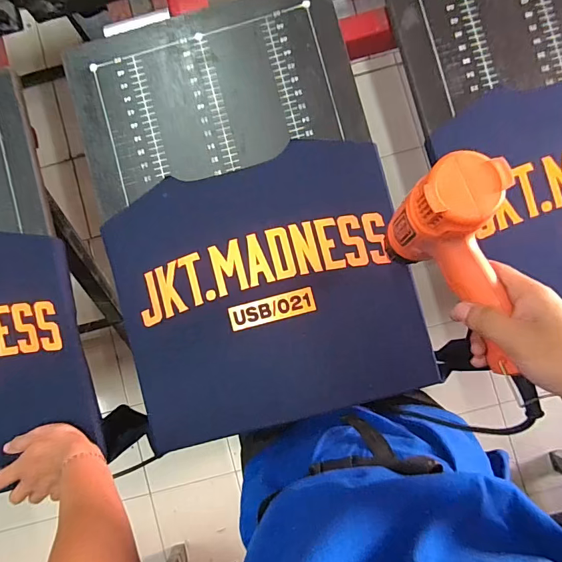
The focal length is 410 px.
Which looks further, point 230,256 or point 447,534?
point 230,256

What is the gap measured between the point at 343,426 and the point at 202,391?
19.8 centimetres

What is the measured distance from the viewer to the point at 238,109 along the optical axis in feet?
1.93

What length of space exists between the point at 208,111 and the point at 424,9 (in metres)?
0.34

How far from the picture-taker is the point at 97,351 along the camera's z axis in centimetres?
142.1

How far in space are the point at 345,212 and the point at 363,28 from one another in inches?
12.29

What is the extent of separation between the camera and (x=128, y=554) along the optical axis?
376 mm

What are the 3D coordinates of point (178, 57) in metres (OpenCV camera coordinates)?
(-0.151, -0.323, 0.598)

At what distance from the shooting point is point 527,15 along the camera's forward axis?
1.959ft

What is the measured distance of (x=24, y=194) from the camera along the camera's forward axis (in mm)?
585

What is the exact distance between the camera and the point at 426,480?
14.56 inches

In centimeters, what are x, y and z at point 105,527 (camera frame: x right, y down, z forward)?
(-17.7, 25.0, 39.6)

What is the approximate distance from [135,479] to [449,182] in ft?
4.92

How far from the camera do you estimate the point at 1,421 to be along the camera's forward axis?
56.6cm

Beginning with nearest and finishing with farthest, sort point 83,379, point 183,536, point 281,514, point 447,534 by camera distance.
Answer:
point 447,534 → point 281,514 → point 83,379 → point 183,536

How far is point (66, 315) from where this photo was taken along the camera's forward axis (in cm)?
57.4

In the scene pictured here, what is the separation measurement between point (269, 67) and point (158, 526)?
1514mm

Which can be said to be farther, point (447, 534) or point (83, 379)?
point (83, 379)

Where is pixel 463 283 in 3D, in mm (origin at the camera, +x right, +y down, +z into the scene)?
(161, 3, 365)

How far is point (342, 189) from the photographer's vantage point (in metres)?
0.58

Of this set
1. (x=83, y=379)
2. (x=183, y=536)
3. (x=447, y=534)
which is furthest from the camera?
(x=183, y=536)

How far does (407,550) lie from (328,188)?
1.425 feet

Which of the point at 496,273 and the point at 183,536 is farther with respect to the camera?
the point at 183,536
